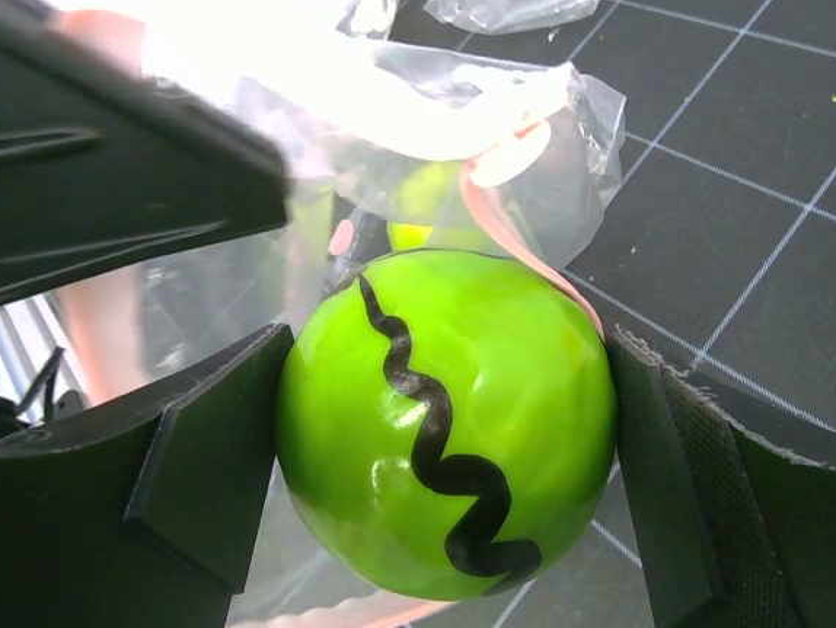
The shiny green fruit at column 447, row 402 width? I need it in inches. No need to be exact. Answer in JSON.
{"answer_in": 3}
